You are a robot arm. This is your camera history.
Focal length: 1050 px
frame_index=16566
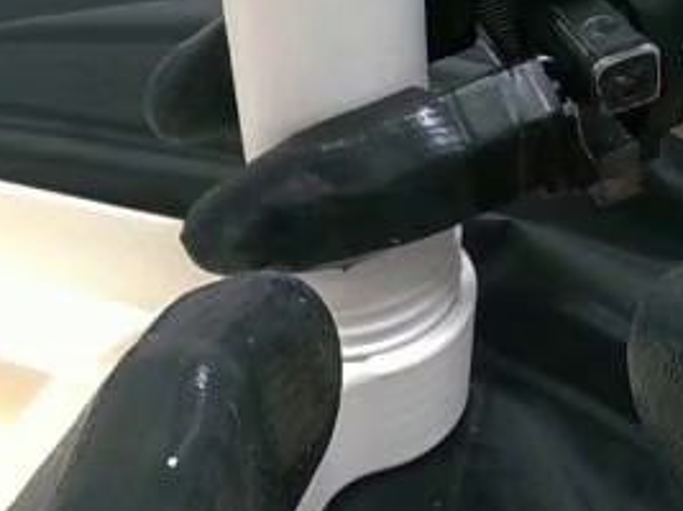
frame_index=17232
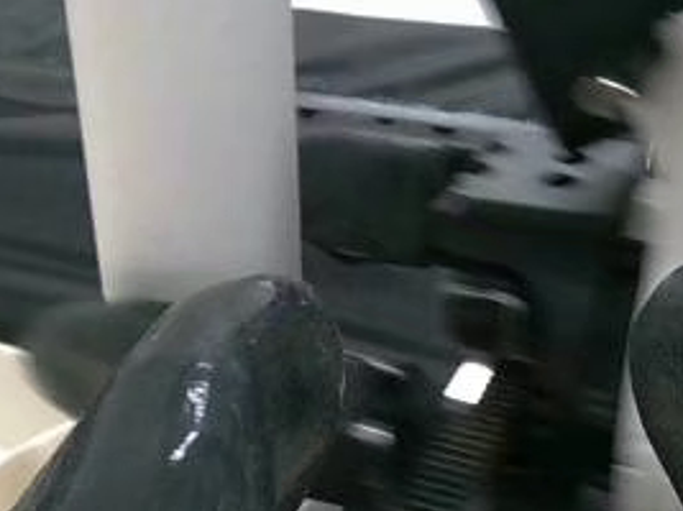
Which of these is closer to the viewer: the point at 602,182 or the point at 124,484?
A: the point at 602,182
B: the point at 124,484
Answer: B: the point at 124,484
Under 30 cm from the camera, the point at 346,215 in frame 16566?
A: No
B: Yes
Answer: B: Yes
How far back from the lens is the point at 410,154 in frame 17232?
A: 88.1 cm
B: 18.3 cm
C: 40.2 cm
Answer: B: 18.3 cm
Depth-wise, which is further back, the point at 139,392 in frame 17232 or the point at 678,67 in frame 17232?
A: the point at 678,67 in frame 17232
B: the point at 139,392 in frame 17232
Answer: A: the point at 678,67 in frame 17232
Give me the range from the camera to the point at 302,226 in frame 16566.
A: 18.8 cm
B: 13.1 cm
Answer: A: 18.8 cm
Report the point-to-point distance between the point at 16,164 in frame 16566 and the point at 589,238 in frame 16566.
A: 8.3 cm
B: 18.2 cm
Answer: B: 18.2 cm
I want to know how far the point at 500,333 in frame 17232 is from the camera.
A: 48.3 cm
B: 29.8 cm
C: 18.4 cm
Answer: C: 18.4 cm
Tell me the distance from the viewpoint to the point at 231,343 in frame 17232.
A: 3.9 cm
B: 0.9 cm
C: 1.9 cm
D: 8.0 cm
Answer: D: 8.0 cm
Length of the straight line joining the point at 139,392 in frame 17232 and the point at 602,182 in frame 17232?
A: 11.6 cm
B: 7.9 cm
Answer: A: 11.6 cm
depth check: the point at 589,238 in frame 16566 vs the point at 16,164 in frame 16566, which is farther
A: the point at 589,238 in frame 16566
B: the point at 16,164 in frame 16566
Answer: B: the point at 16,164 in frame 16566
